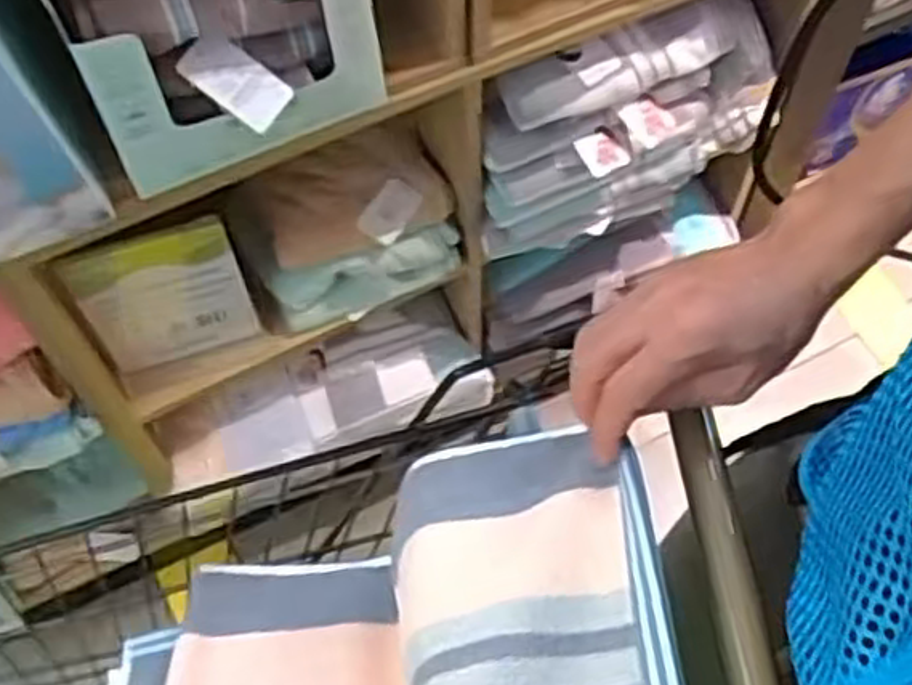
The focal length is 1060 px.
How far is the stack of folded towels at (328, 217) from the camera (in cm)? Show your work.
Endpoints: (245, 270), (450, 188)
True size ≈ 22.7 cm
Size in the image = √((450 - 245)² + (270 - 188)²) = 221 px
Distance = focal length × true size / size in the image = 1060 × 22.7 / 221 = 108.9 cm
